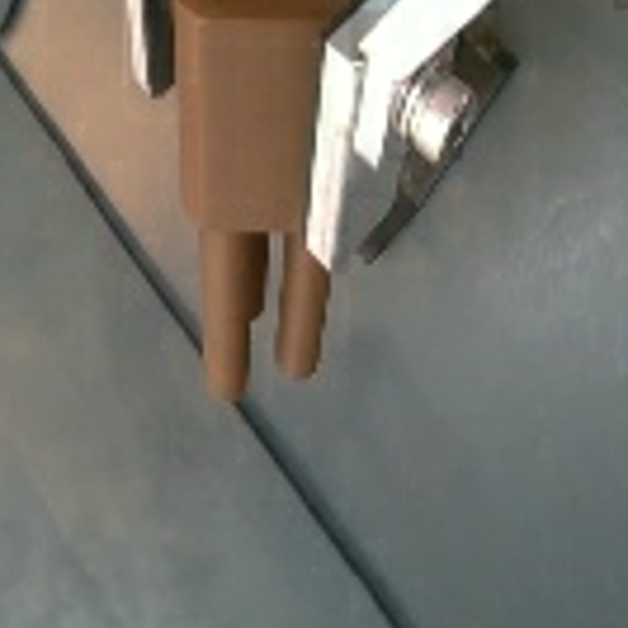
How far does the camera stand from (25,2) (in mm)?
506

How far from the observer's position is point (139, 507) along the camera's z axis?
44.1 cm

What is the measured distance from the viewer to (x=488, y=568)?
43.6 cm

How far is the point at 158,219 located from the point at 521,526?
26.4 cm

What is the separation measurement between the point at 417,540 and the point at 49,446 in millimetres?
226

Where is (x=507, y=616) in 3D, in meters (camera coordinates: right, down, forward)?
(0.107, 0.127, 0.435)

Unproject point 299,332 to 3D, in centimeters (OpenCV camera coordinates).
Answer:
(-0.4, 0.3, 18.0)

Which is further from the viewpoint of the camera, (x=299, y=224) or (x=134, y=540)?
(x=134, y=540)

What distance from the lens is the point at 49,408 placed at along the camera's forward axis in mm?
448

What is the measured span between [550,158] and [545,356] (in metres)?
0.079

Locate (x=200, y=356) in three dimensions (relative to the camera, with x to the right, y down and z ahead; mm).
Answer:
(-76, 21, 488)

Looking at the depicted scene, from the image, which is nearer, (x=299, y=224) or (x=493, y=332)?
(x=299, y=224)

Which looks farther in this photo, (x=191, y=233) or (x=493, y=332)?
(x=191, y=233)

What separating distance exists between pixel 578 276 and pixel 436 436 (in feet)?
0.335

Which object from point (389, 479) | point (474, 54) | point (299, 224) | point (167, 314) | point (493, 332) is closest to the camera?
point (299, 224)

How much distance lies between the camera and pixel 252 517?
453 mm

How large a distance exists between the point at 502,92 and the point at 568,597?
208 millimetres

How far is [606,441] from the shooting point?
405mm

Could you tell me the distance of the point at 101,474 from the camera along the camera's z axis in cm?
44.3

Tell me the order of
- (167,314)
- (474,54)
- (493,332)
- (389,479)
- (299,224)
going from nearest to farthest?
(299,224)
(474,54)
(493,332)
(389,479)
(167,314)

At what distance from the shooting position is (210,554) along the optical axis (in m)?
0.441

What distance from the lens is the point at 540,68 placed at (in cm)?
39.3

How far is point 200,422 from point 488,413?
0.172 metres
